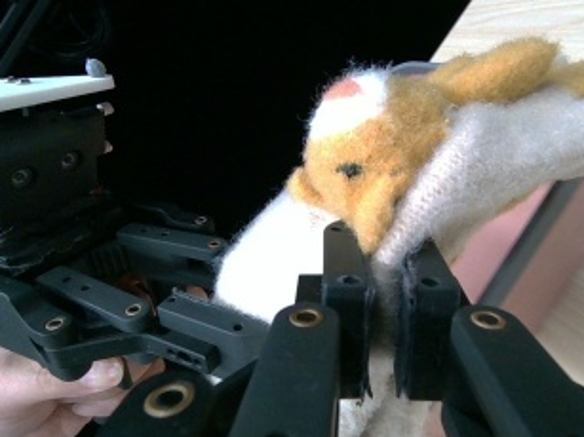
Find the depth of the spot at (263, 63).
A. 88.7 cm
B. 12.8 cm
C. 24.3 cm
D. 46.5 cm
A.
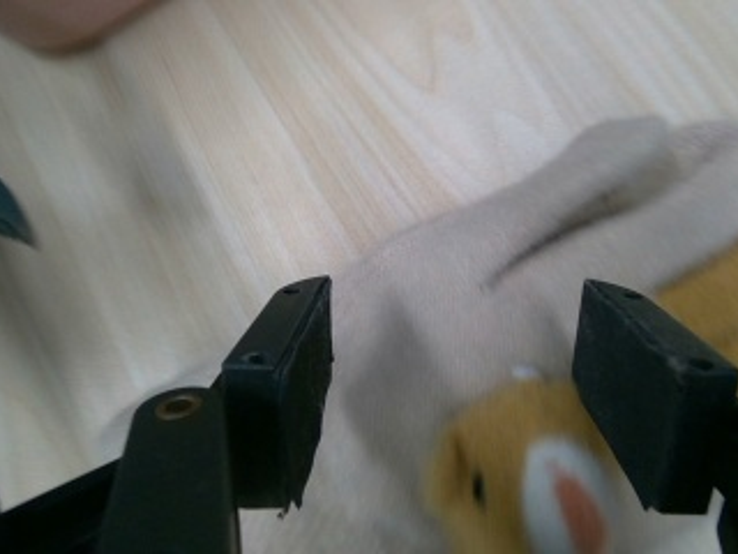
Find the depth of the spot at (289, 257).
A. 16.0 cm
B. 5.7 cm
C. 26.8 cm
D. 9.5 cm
A.
